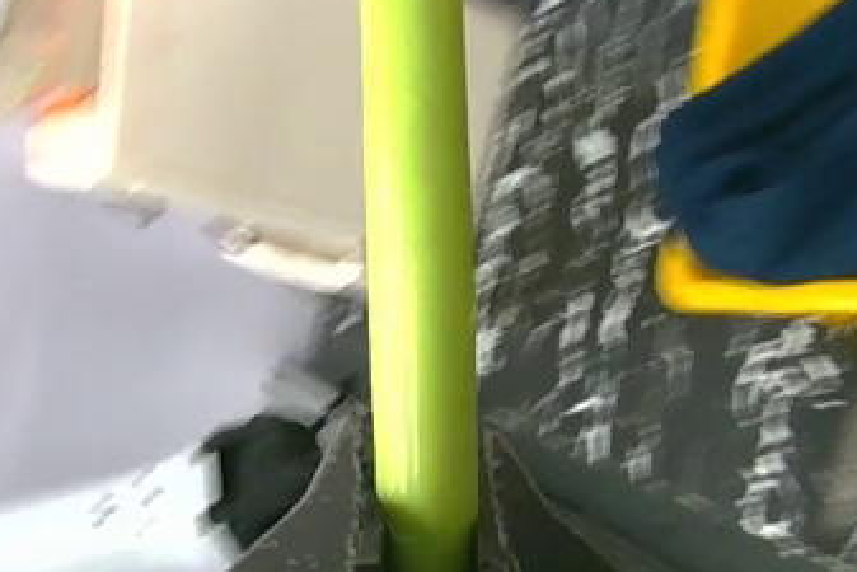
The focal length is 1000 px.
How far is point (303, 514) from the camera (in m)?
0.108
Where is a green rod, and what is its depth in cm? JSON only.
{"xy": [413, 207], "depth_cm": 11.0}
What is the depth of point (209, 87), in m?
0.600
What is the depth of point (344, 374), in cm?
81.9
